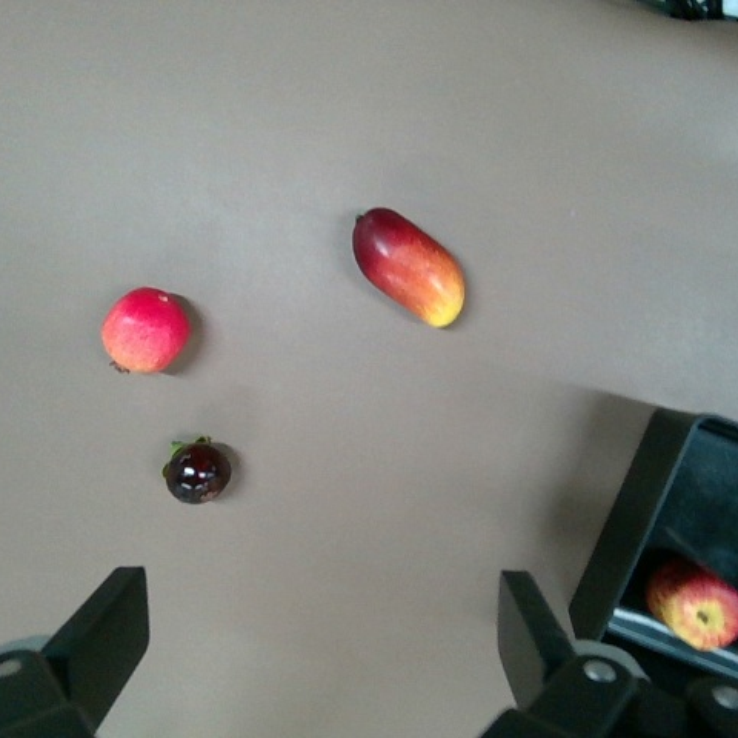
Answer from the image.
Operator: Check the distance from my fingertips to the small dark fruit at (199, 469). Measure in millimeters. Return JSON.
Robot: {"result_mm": 419}
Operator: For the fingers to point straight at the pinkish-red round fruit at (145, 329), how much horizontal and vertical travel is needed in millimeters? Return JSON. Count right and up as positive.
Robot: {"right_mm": -181, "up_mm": 71}
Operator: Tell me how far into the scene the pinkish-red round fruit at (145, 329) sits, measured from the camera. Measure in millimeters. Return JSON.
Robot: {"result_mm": 528}
